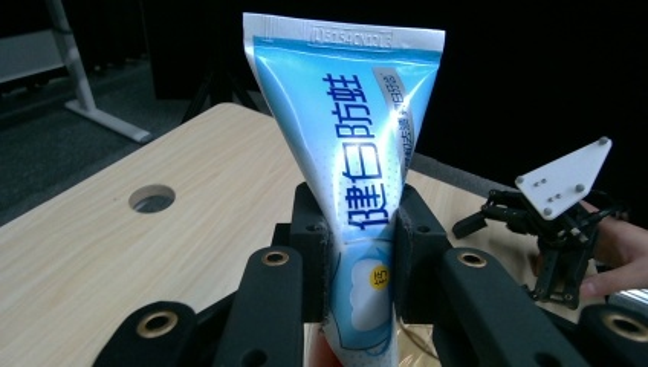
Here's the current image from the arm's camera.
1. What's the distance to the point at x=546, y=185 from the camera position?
0.306 meters
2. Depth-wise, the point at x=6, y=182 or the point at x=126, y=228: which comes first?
the point at x=126, y=228
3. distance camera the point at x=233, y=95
1.570 meters
